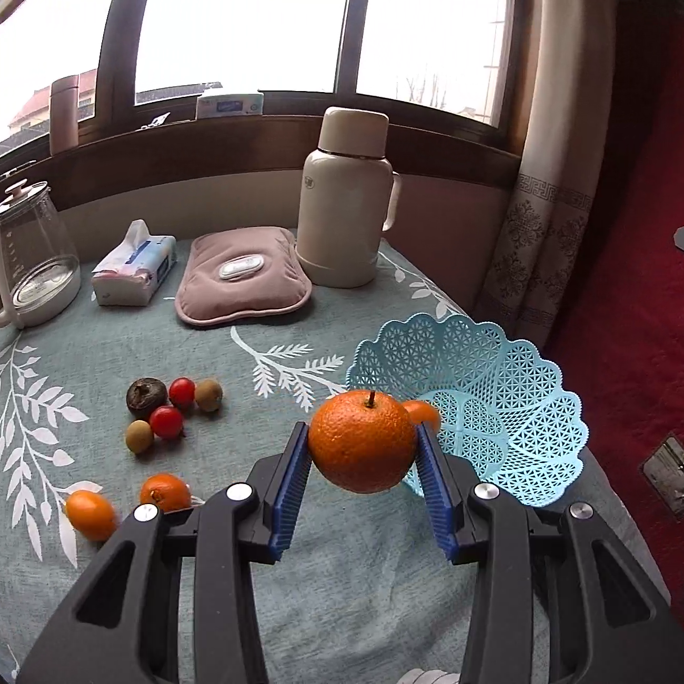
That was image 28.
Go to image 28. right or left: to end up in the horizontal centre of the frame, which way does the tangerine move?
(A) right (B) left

A

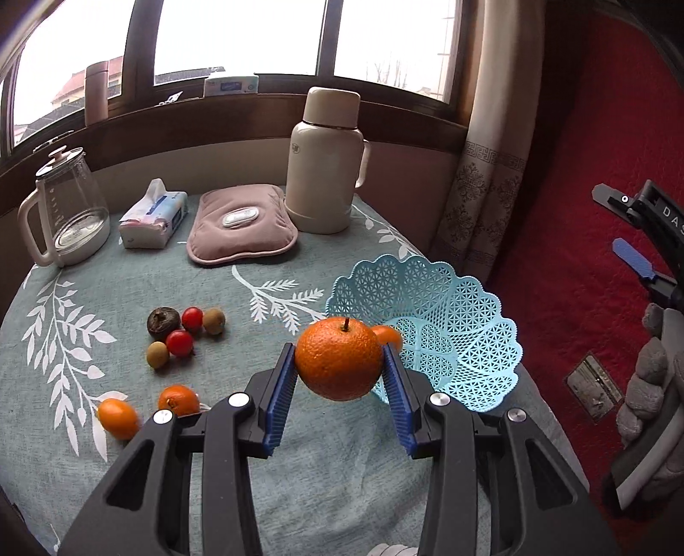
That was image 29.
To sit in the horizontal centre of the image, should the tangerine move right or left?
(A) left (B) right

B

